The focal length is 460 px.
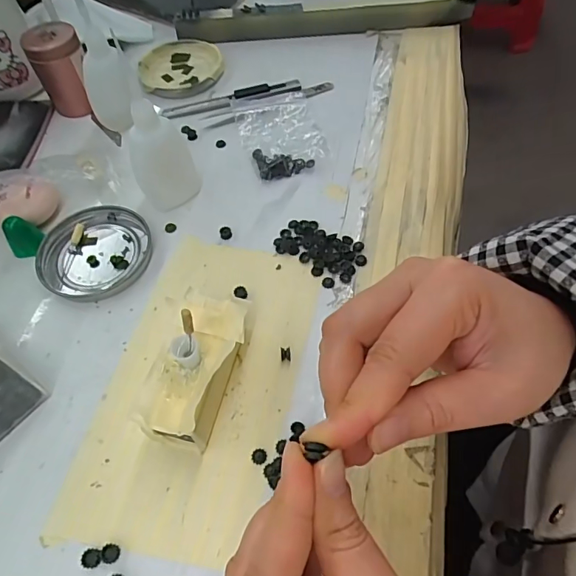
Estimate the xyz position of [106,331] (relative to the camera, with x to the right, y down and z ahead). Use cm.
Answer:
(-11.9, 2.8, 30.0)

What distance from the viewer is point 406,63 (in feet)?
1.404

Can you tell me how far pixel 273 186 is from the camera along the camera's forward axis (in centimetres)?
36.0

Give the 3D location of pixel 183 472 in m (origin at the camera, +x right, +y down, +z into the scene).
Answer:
(-0.057, 0.101, 0.250)

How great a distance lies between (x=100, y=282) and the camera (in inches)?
12.58

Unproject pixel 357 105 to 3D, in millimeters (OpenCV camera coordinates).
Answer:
(62, -165, 412)

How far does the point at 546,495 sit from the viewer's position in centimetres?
24.2

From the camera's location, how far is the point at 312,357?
0.917 ft

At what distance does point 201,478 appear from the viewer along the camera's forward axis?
24.9 centimetres

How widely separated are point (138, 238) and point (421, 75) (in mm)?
289

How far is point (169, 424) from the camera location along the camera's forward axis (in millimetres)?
231

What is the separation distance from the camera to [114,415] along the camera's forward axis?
0.883 ft

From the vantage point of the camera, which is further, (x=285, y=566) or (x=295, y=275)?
(x=295, y=275)

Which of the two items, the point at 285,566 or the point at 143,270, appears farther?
the point at 143,270

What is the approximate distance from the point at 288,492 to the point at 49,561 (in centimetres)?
16.2

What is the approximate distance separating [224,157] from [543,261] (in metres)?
0.266

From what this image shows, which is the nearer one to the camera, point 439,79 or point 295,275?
point 295,275

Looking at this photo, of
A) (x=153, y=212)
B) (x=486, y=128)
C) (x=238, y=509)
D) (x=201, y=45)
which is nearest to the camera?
(x=238, y=509)

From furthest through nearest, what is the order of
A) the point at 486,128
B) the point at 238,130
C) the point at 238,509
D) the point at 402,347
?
1. the point at 486,128
2. the point at 238,130
3. the point at 238,509
4. the point at 402,347

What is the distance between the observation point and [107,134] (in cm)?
40.8

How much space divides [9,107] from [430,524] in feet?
1.571

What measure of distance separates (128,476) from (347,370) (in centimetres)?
15.3

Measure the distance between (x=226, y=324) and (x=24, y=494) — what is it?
0.142 m
